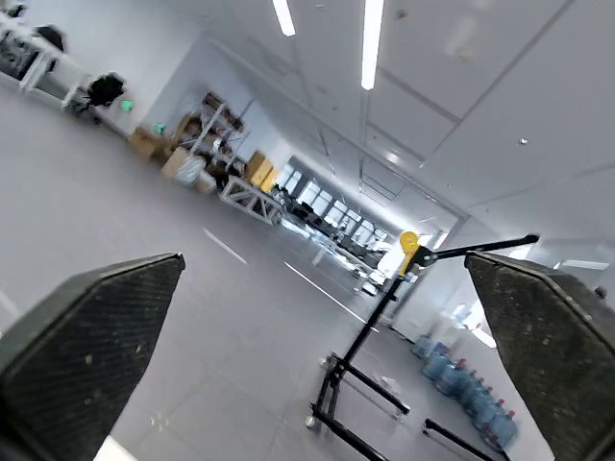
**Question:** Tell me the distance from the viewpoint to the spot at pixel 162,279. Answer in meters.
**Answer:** 0.086 m

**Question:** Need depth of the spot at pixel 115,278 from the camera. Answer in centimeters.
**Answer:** 6.7 cm

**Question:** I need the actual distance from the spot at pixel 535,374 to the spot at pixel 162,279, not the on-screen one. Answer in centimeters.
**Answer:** 10.1 cm

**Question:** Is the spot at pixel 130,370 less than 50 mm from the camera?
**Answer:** No

